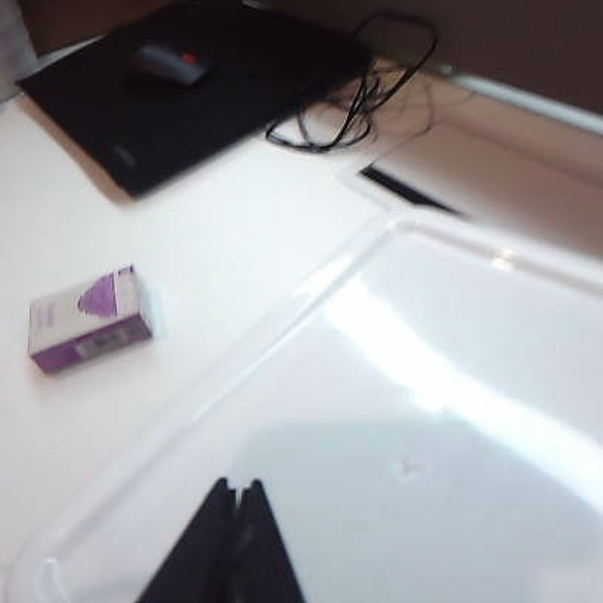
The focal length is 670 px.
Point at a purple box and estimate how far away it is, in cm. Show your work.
Pixel: (93, 318)
Edges: (29, 340), (146, 299)
Apparent size = √((146 − 29)² + (340 − 299)²) = 124 px
Actual size ≈ 7.8 cm
Depth = focal length × actual size ÷ apparent size = 670 × 7.8 ÷ 124 = 42.1 cm
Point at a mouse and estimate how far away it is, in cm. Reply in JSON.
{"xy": [155, 59], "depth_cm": 70.8}
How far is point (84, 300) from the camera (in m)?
0.455
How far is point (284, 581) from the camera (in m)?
0.078
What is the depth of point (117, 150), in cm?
62.5
